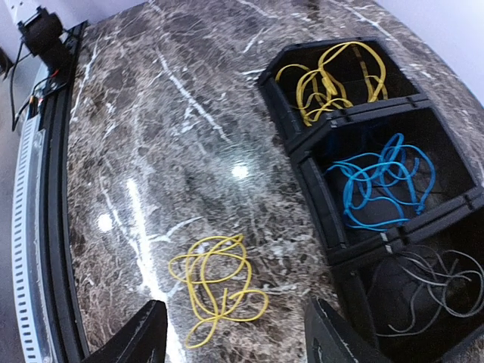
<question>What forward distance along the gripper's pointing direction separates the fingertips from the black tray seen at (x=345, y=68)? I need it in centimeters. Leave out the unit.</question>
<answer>29.2</answer>
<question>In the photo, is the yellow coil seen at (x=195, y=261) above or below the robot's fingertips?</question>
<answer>Above.</answer>
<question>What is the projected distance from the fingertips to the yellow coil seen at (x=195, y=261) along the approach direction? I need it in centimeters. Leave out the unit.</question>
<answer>13.9</answer>
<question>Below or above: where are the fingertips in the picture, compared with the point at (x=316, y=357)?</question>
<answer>Above.</answer>
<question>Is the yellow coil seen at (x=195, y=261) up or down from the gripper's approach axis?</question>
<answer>down</answer>
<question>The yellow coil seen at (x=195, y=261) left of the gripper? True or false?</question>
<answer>True.</answer>
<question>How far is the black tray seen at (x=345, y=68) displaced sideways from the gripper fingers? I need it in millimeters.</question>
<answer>152 right</answer>
